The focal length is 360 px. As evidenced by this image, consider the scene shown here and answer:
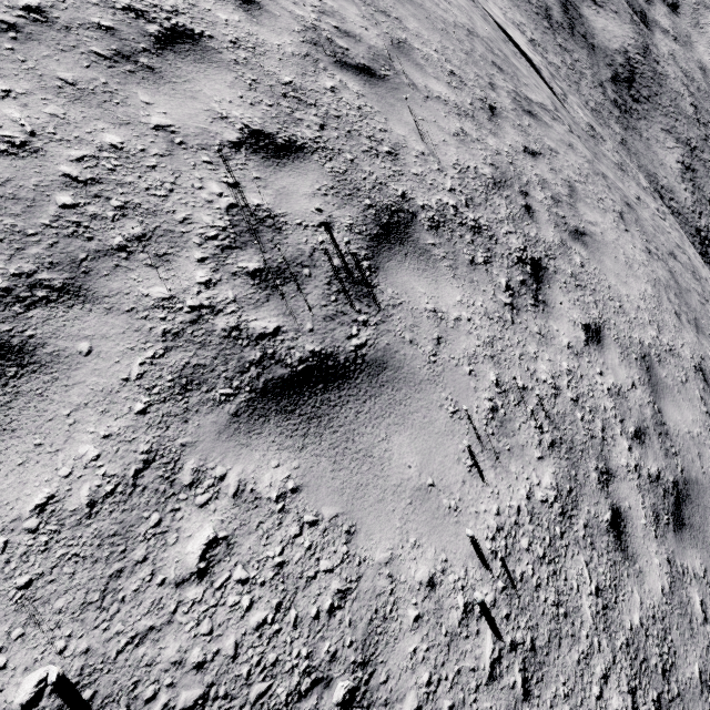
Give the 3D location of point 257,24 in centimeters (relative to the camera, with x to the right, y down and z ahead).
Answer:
(-92, -314, 337)

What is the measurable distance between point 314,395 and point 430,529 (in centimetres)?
101

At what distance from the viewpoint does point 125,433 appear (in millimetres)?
1493

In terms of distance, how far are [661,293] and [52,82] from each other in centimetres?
897

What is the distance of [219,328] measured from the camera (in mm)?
1907

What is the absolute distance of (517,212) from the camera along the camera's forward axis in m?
4.81

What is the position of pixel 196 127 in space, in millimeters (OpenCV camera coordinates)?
(-1081, -1559, 2428)

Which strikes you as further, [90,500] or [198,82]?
[198,82]

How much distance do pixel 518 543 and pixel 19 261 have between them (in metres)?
3.11

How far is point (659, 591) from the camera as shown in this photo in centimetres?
281

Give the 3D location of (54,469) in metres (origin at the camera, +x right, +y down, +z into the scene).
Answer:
(-1.13, 0.43, 1.33)

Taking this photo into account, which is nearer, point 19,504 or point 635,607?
point 19,504

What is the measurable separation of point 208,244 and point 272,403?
103 cm

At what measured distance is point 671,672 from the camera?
8.21 ft

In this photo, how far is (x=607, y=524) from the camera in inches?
112

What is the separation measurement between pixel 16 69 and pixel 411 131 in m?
3.50

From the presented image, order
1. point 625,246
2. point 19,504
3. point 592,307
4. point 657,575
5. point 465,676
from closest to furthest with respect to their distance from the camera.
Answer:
1. point 19,504
2. point 465,676
3. point 657,575
4. point 592,307
5. point 625,246

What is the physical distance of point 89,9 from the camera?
2.36m

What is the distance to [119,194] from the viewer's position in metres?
1.94

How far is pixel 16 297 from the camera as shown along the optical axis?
1507 mm

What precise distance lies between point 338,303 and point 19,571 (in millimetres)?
1928

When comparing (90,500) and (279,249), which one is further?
(279,249)

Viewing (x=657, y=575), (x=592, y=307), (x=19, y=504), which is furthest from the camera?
(x=592, y=307)
